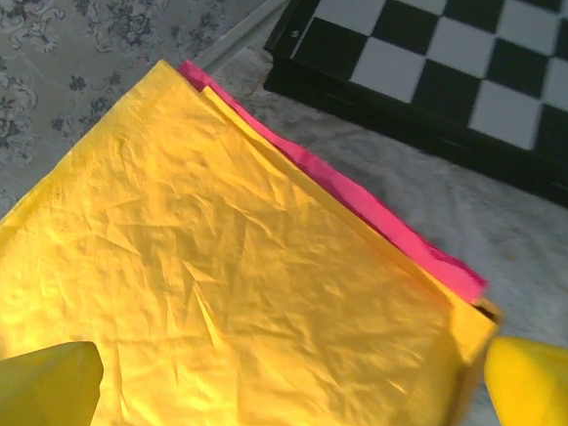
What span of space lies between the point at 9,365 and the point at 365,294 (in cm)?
14.9

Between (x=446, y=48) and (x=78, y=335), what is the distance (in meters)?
0.277

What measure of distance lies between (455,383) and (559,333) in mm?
108

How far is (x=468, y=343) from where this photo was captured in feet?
0.602

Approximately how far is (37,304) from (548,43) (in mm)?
351

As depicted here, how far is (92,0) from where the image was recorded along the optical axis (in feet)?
0.765

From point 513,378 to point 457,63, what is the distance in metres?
0.229

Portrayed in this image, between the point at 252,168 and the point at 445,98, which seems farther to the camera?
the point at 445,98

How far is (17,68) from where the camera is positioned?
0.731 ft

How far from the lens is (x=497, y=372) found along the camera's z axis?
0.288 ft

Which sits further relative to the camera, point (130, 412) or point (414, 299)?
point (414, 299)

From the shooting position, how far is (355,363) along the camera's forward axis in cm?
17.5

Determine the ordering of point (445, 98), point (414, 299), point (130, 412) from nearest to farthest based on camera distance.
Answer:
point (130, 412), point (414, 299), point (445, 98)

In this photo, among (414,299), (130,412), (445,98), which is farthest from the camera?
(445,98)

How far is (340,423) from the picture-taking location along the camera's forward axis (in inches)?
6.49

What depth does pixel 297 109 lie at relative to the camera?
0.918 feet

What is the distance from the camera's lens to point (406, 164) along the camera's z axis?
271mm

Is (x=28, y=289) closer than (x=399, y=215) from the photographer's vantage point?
Yes

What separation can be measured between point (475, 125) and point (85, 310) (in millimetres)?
244

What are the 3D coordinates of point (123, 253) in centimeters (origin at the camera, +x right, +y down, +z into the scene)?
(-7.9, 2.0, 19.0)

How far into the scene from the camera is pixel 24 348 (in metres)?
0.175

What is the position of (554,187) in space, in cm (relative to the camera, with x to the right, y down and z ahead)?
(17.9, -1.7, 25.1)

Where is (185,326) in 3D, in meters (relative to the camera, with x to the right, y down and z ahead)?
(-0.046, 0.053, 0.179)
